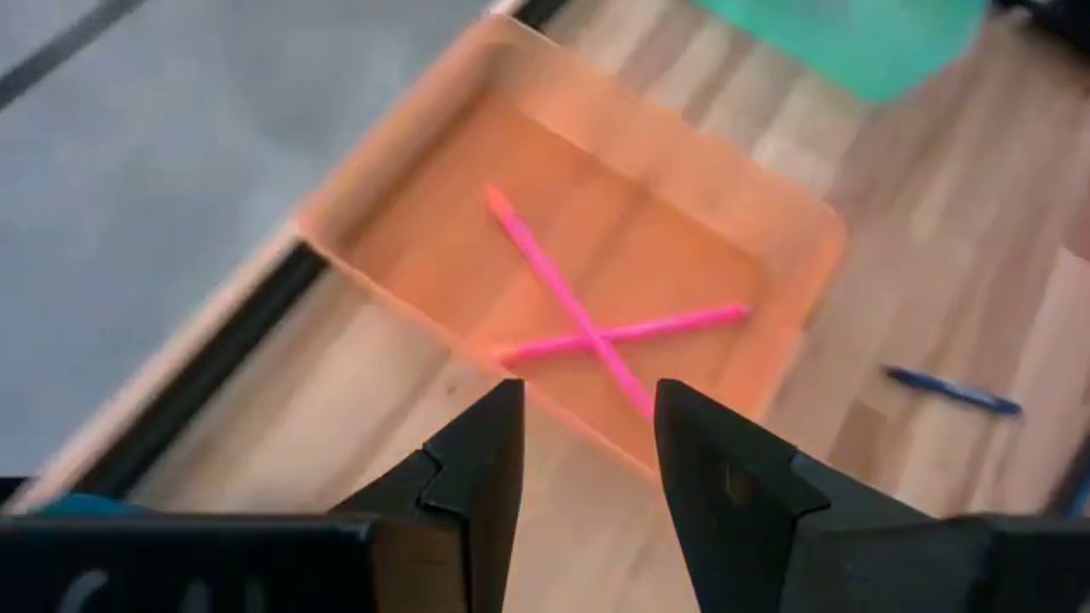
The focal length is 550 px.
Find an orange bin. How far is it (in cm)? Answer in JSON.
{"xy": [675, 230], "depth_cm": 38.2}
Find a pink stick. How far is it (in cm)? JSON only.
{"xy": [547, 271], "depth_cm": 35.9}
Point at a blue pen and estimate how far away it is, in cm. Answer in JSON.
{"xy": [997, 406], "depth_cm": 35.6}
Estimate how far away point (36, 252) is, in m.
1.24
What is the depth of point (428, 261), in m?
0.36
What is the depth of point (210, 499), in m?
0.30
